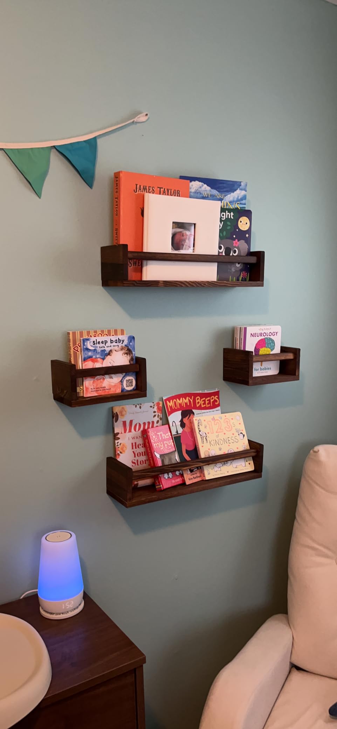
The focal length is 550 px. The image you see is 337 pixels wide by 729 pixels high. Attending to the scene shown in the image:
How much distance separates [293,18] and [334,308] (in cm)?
101

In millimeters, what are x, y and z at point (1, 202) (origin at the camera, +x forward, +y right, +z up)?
(1338, -408, 398)

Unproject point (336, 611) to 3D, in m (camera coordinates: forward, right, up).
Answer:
(1.69, 0.52, -0.76)

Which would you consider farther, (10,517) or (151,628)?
(151,628)

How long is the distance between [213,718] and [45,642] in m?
0.48

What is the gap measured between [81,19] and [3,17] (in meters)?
0.21

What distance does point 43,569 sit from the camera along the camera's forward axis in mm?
1391

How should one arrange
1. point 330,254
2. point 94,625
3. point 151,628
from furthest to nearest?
point 330,254
point 151,628
point 94,625

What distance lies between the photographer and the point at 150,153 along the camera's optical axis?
1.56 m

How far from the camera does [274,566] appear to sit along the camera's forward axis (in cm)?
207

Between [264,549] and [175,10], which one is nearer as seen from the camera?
[175,10]

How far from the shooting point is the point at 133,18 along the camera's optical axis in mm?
1483

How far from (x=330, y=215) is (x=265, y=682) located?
1.57 metres

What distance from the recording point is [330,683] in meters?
1.66

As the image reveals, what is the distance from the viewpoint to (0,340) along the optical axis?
54.1 inches

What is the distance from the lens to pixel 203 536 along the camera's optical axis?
1844mm

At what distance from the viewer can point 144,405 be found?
1.63m

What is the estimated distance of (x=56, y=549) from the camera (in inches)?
54.0

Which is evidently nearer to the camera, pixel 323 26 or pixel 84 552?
pixel 84 552

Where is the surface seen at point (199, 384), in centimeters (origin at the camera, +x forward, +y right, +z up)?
(177, 10, -7)

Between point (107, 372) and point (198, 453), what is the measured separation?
43 centimetres

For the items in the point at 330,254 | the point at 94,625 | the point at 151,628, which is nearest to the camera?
the point at 94,625

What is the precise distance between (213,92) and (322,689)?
183cm
